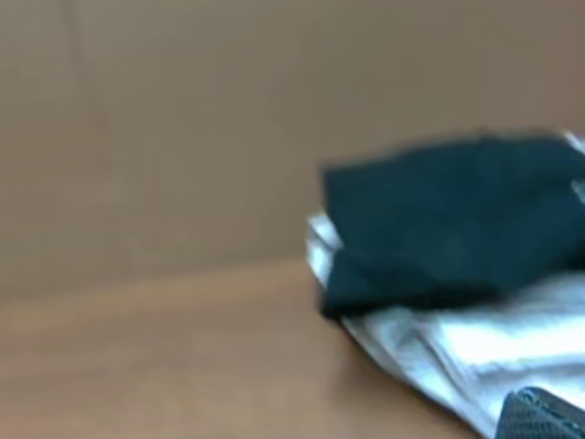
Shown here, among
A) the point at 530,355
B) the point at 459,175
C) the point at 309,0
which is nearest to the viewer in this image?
the point at 530,355

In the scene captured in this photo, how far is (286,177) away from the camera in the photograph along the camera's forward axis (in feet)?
2.04

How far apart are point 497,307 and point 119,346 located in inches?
12.19

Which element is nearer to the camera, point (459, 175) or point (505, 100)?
point (459, 175)

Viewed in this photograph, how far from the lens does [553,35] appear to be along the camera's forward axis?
59.5cm

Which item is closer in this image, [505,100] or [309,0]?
[309,0]

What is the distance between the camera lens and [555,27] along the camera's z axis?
1.945 feet

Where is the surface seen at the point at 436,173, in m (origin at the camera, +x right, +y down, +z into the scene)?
(0.107, -0.036, 0.491)

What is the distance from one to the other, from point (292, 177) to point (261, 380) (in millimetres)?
226

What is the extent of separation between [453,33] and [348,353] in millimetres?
306

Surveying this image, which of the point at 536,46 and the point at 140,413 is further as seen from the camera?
the point at 536,46

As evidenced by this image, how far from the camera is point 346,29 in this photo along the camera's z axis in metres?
0.57

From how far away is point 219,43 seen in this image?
1.829 ft

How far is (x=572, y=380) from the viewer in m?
0.37

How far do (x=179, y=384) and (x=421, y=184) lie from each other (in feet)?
0.77

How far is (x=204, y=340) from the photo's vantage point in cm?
52.2

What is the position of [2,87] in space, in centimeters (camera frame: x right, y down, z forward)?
(-27.2, -12.4, 54.8)

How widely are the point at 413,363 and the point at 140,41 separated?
14.05 inches

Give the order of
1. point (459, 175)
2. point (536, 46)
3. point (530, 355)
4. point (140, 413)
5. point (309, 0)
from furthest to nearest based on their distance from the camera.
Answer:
point (536, 46) → point (309, 0) → point (459, 175) → point (140, 413) → point (530, 355)

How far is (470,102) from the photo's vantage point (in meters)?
0.61

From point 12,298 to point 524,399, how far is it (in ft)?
2.09

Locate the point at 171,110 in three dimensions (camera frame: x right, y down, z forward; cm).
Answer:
(-11.5, -10.4, 57.8)

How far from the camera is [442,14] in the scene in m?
0.57
